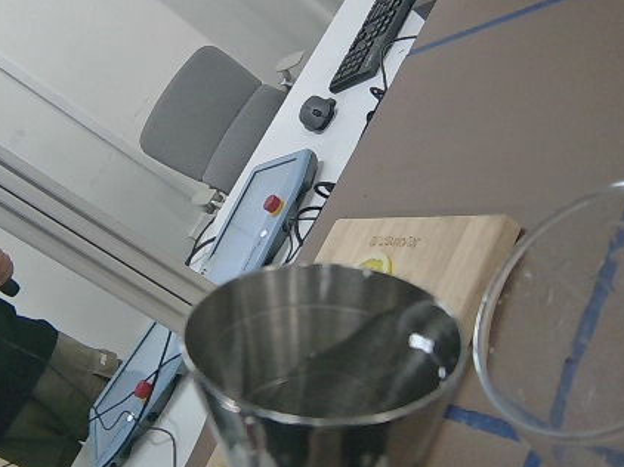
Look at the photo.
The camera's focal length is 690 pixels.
<question>Report the depth value at the surface at column 376, row 34.</question>
<answer>I'd estimate 1.24m.</answer>
<question>How far is the surface at column 178, row 135 from where the picture was taken?</question>
<answer>Estimated at 2.23m.</answer>
<question>What's the camera depth reading for the surface at column 478, row 110?</question>
<answer>I'd estimate 0.64m.</answer>
